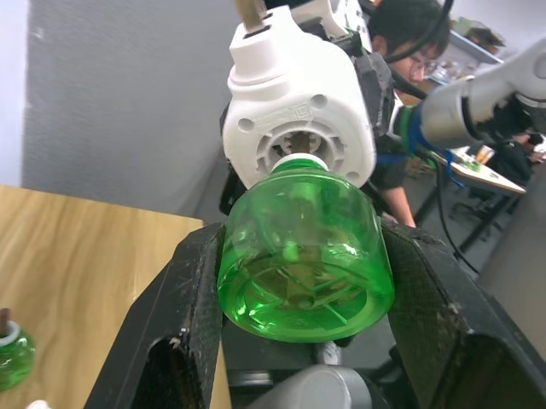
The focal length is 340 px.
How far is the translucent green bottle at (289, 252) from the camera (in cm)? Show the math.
Physical size ≈ 4.1 cm
Endpoints: (220, 269), (379, 232)
Apparent size = sqrt((379 - 220)^2 + (269 - 232)^2) = 163 px
Distance = focal length * physical size / apparent size = 340 * 4.1 / 163 = 8.6 cm
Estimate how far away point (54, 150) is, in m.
0.712
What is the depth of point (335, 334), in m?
0.090
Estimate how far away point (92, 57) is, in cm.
63.1
